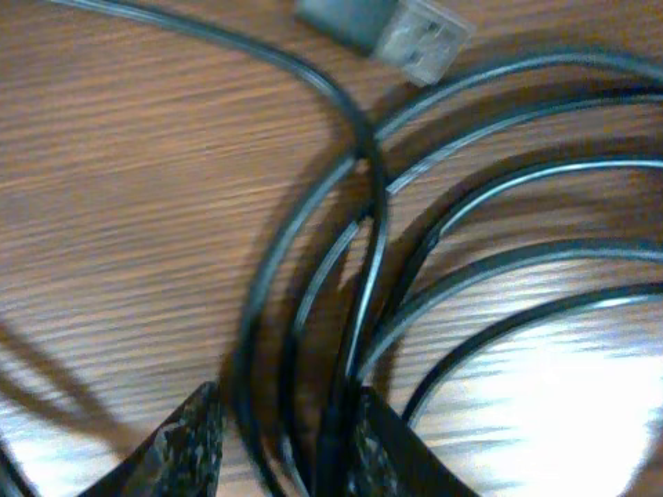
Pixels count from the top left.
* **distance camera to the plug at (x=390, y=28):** 9.0 centimetres
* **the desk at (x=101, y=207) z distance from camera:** 9.0 centimetres
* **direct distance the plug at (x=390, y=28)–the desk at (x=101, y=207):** 6.9 centimetres
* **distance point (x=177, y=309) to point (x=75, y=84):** 5.0 centimetres
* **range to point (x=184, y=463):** 6.3 centimetres
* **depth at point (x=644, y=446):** 10.8 centimetres
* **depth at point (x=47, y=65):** 8.5 centimetres
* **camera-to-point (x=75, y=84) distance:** 8.6 centimetres
